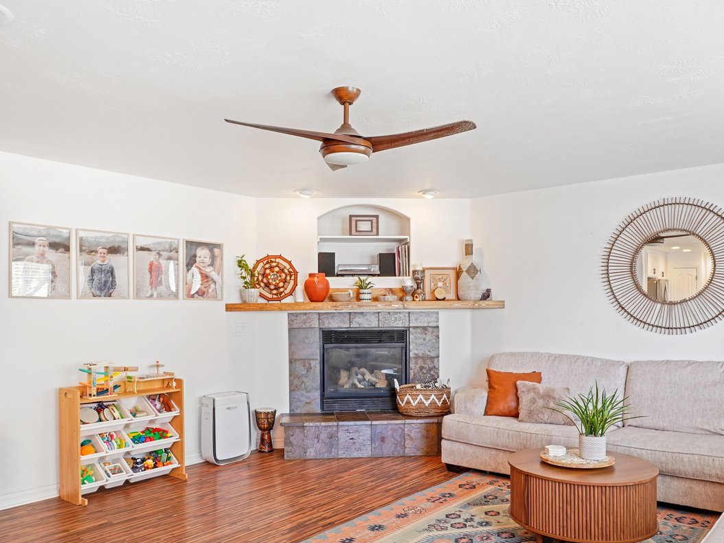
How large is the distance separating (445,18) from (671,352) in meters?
3.74

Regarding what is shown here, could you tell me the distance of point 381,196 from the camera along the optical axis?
19.5ft

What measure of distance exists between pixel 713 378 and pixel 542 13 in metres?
3.39

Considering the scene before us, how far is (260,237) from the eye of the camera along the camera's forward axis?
19.5 feet

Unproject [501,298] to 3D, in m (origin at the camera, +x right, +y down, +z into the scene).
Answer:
(1.35, 0.28, 5.95)

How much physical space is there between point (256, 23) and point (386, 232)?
13.1ft

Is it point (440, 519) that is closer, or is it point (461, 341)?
point (440, 519)

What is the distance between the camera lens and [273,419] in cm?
564

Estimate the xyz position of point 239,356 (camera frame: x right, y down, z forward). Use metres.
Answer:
(-1.16, 0.81, 5.65)

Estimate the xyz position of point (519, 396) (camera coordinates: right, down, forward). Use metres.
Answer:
(1.29, 1.03, 4.94)

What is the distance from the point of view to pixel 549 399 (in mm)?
4776

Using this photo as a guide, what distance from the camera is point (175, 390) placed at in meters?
4.81

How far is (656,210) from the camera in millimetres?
5078

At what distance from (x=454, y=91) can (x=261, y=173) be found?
7.09 feet

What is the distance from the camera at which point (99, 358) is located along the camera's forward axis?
181 inches

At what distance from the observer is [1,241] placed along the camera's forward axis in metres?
4.13

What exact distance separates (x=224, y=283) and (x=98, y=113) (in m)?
2.44

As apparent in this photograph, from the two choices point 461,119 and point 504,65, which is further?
point 461,119

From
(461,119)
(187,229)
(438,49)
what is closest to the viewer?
(438,49)

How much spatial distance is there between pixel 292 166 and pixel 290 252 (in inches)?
55.8

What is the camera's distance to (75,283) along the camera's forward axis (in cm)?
450

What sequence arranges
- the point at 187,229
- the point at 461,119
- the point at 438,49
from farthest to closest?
the point at 187,229 → the point at 461,119 → the point at 438,49

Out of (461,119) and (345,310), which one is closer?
(461,119)
